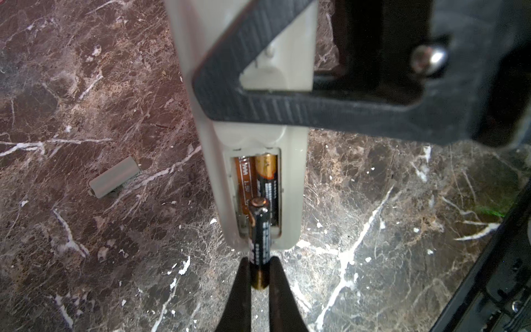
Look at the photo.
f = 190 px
Question: what is distance of the battery seen at (259, 205) to the camera
A rough figure will do. Spell it out.
Answer: Three inches

